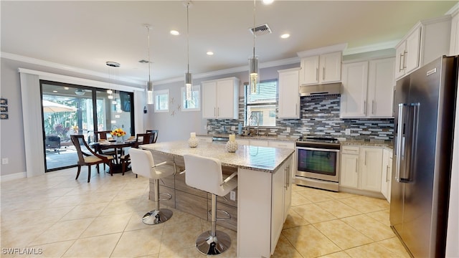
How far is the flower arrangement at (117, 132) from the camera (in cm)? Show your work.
Edge pixels: (110, 132), (126, 132)
True size ≈ 37.3 cm
Size in pixels = 126 − 110 = 16 px
Focal length ≈ 180 px
Distance = focal length × true size ÷ size in pixels = 180 × 37.3 ÷ 16 = 419.6 cm
